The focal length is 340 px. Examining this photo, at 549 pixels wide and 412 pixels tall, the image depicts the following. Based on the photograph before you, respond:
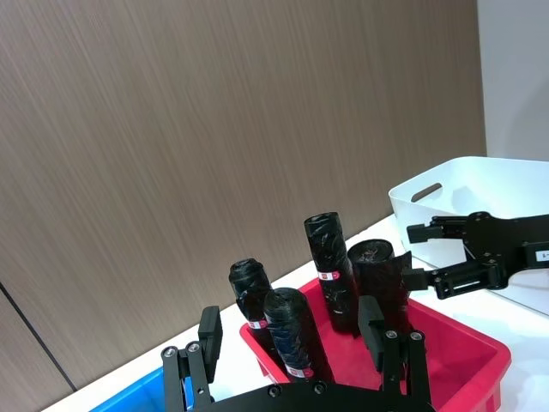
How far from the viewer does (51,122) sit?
443mm

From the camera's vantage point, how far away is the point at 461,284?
0.872 ft

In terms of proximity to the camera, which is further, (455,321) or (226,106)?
(226,106)

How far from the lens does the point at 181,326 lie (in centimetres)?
57.4

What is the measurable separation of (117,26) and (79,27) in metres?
0.047

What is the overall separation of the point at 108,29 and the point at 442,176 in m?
0.587

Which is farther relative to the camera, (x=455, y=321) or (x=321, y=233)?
(x=321, y=233)

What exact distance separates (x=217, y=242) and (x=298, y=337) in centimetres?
30.9

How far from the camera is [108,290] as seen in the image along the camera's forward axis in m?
0.511

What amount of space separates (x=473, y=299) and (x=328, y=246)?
0.727ft

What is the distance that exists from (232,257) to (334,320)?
0.218 metres

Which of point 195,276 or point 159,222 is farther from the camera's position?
point 195,276

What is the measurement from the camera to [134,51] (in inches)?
18.55

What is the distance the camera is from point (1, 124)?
42.1cm

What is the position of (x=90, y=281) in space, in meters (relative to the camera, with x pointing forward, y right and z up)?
(0.497, -0.275, -0.118)

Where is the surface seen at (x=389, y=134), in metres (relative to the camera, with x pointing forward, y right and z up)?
(0.703, 0.237, 0.139)

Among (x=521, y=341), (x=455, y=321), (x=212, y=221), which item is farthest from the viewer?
(x=212, y=221)

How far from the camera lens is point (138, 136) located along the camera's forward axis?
49.3cm

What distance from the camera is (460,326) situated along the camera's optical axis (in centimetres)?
33.8

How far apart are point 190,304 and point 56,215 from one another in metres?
0.248

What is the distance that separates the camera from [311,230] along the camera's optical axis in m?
0.428

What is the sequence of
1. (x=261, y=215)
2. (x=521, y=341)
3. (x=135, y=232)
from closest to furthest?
(x=521, y=341) < (x=135, y=232) < (x=261, y=215)

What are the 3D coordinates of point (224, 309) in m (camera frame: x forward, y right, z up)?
(0.605, -0.093, -0.194)
